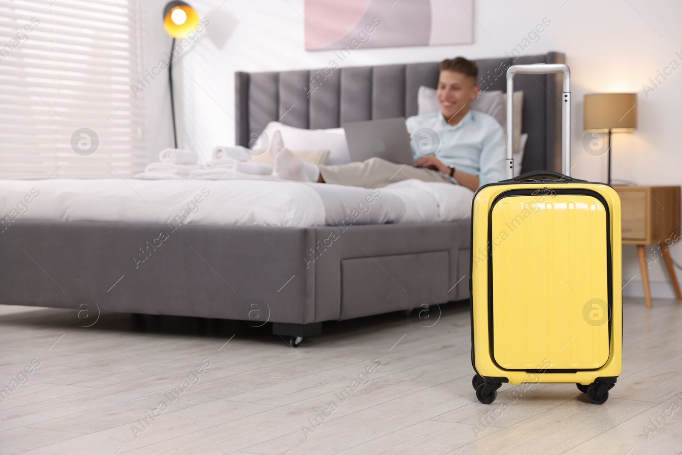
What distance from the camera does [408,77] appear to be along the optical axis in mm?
4277

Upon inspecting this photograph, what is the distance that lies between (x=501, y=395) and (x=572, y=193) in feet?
1.68

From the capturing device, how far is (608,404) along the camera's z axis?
5.60 feet

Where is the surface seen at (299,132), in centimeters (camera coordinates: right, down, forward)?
(-24, -54, 418)

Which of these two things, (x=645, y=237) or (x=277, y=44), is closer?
(x=645, y=237)

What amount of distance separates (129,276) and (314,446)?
144 cm

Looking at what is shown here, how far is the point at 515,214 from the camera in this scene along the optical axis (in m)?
1.66

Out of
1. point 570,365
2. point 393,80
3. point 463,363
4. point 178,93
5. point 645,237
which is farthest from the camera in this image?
point 178,93

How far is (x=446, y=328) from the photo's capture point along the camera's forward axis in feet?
9.28

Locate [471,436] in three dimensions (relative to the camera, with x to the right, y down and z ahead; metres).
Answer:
(0.26, 0.41, 1.47)

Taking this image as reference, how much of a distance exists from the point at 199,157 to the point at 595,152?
2.60 metres

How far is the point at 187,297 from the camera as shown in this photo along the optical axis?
2545mm

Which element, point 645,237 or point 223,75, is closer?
point 645,237

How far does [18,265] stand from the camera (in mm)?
2832

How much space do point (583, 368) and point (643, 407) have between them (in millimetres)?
159

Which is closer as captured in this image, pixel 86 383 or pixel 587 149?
pixel 86 383

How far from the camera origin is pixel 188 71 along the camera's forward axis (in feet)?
16.9

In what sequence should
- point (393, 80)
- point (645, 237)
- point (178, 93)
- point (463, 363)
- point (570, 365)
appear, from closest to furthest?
point (570, 365) → point (463, 363) → point (645, 237) → point (393, 80) → point (178, 93)

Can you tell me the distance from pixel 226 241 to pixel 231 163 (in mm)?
502

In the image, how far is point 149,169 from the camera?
3.07 m

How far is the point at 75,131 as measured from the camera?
450 centimetres

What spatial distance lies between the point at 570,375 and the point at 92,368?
1.31 metres

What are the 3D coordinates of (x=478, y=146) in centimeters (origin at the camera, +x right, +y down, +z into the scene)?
(70, -42, 379)
